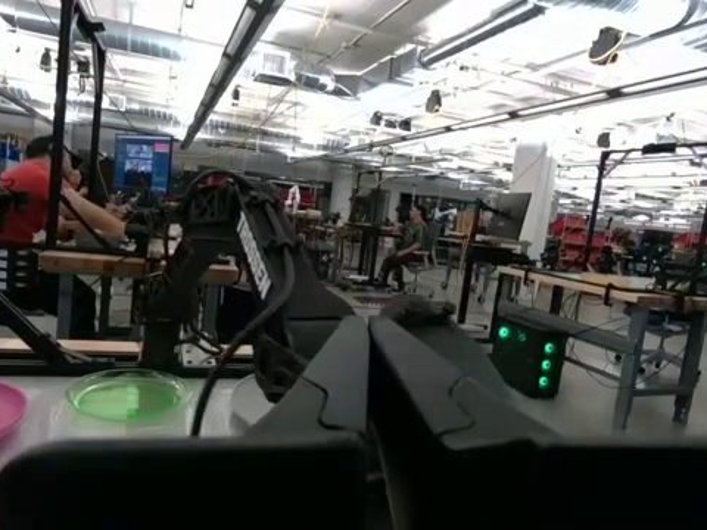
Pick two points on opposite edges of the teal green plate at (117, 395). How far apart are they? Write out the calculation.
Actual size ≈ 15.6 cm
Opposite edges: (67, 395), (189, 395)
Size in the image = 189 − 67 = 122 px
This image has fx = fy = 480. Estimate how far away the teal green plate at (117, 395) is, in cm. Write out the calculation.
Depth = focal length × actual size / size in the image = 480 × 15.6 / 122 = 61.4 cm
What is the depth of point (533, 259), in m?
3.969
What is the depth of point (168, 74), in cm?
523.1
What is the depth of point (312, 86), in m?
5.493
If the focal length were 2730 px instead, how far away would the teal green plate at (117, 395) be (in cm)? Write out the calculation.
Depth = focal length × actual size / size in the image = 2730 × 15.6 / 122 = 349.1 cm
